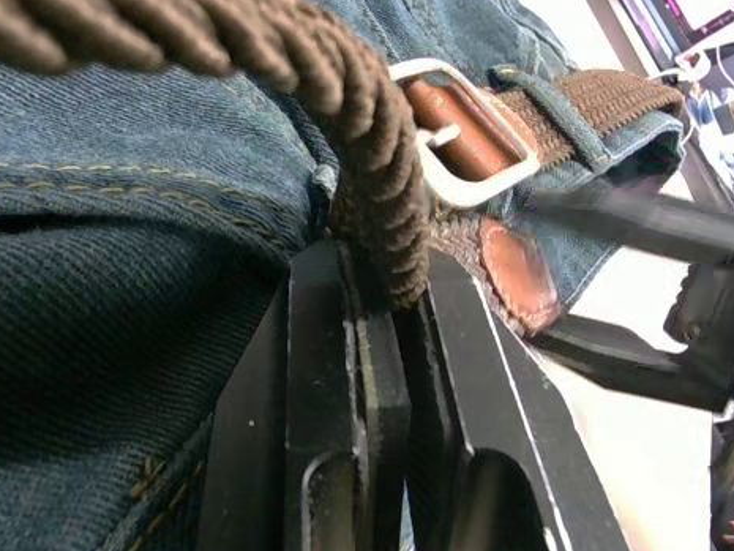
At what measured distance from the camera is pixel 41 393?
2.75 inches

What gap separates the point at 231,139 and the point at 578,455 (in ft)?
0.23

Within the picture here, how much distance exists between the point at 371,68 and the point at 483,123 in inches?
3.56

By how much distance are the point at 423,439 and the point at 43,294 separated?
0.04 meters

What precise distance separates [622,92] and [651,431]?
15.6 cm

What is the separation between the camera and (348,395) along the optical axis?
6.1cm

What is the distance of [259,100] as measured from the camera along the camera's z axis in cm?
11.2

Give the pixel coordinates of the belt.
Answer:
(367,177)

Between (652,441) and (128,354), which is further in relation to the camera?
(652,441)

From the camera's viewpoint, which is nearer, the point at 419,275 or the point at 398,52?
the point at 419,275

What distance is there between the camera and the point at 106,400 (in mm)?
75

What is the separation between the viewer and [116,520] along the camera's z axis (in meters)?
0.07

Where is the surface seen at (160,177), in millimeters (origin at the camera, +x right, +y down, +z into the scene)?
(-28, -13, 81)

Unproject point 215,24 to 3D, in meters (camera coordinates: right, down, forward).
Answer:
(-0.013, -0.022, 0.053)

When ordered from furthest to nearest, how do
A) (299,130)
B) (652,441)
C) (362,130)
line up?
(652,441), (299,130), (362,130)

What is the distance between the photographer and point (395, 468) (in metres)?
0.06

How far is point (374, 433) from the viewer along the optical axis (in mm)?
62

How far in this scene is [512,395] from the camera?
64mm
